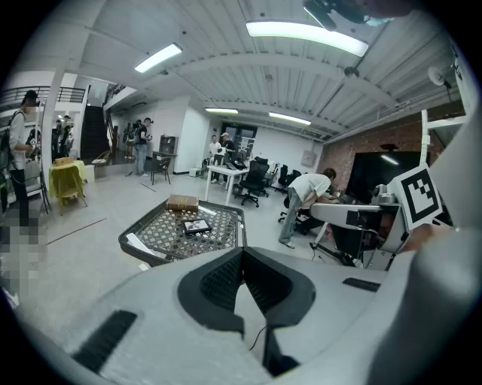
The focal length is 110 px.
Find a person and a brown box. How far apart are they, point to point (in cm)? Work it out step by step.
Person: at (306, 198), depth ≈ 155.5 cm
Brown box: at (182, 202), depth ≈ 73.9 cm
Difference in the image plane ≈ 136.5 cm
Depth difference = 155.5 - 73.9 = 81.6 cm
Straight-line distance = sqrt(difference in the image plane^2 + depth difference^2) = sqrt(136.5^2 + 81.6^2) = 159.0 cm
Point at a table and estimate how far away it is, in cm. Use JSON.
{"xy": [150, 243], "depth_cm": 42.6}
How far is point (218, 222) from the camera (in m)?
0.733
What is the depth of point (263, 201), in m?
3.232
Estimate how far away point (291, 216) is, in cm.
160.7
